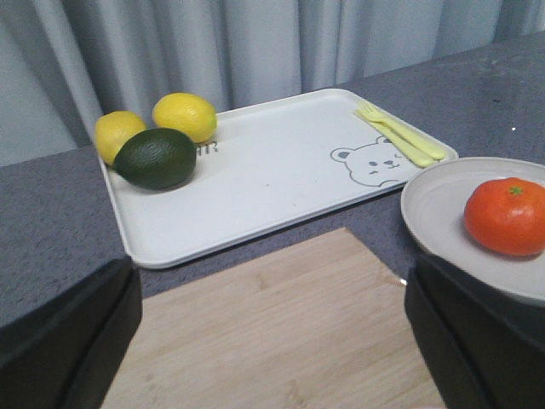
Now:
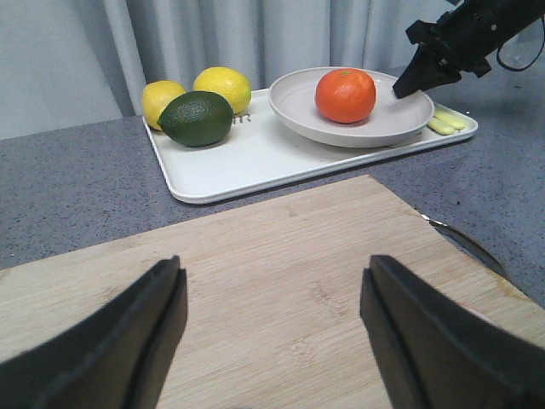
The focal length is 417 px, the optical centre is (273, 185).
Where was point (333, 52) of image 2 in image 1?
[303, 60]
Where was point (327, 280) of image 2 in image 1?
[303, 381]
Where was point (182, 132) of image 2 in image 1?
[141, 176]
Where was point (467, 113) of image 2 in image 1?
[445, 137]
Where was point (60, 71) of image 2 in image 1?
[2, 104]
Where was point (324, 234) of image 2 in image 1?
[298, 313]
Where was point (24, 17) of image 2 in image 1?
out of view
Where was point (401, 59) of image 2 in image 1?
[375, 65]
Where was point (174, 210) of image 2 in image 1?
hidden
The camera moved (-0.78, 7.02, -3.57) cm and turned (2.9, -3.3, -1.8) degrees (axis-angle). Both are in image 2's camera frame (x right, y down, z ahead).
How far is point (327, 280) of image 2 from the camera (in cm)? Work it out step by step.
Match in image 1: (303, 381)
Lens distortion: small
Without the rotation = (303, 381) rotated by (-2.9, 3.3, 1.8) degrees = (322, 410)
Disparity in y = 410 - 280 = 130 px
Pixels from centre = 410 - 185 = 225 px
Depth = (focal length × move down - pixels from centre × move ahead) / disparity = (417 × 7.02 - 225 × (-3.57)) / 130 = (2927.34 - (-803.25)) / 130 = 3730.59 / 130 = 28.7 cm
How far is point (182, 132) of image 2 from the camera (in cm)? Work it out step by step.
Match in image 1: (141, 176)
Lens distortion: small
Without the rotation = (141, 176) rotated by (-2.9, 3.3, 1.8) degrees = (167, 193)
Disparity in y = 193 - 132 = 61 px
Pixels from centre = 193 - 185 = 8 px
Depth = (focal length × move down - pixels from centre × move ahead) / disparity = (417 × 7.02 - 8 × (-3.57)) / 61 = (2927.34 - (-28.56)) / 61 = 2955.9 / 61 = 48.5 cm
